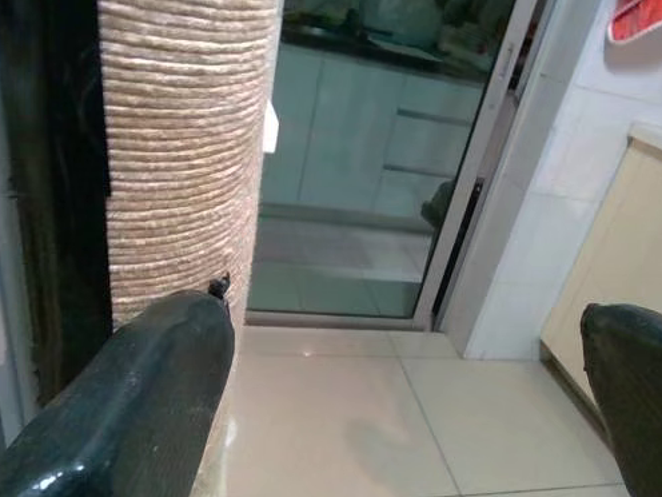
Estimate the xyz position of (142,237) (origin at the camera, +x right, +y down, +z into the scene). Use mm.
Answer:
(-33, -2, 95)

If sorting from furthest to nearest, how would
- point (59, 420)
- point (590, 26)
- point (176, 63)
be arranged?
point (590, 26), point (176, 63), point (59, 420)

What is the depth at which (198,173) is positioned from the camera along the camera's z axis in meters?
0.094

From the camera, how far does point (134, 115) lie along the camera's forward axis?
0.274ft

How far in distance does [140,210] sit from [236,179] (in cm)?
1.8

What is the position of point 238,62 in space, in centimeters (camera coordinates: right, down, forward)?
(-1.5, -3.0, 8.8)

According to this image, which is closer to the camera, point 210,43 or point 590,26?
point 210,43

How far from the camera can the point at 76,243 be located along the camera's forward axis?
93mm

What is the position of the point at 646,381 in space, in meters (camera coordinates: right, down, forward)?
(0.047, 0.020, 0.077)

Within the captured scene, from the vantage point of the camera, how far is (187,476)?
8.2 centimetres

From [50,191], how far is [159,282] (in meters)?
0.024

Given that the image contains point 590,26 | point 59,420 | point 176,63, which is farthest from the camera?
point 590,26

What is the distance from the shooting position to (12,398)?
103 mm

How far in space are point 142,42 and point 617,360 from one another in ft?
0.288

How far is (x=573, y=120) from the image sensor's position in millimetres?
1192

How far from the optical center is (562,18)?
3.850ft

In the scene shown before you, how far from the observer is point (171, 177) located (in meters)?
0.091

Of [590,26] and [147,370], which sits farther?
[590,26]

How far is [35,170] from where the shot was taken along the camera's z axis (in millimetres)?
86

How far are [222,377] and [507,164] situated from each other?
1.336 metres

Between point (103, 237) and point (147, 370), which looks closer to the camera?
point (147, 370)

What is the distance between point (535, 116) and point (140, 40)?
4.278ft

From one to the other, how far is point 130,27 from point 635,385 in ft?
0.298
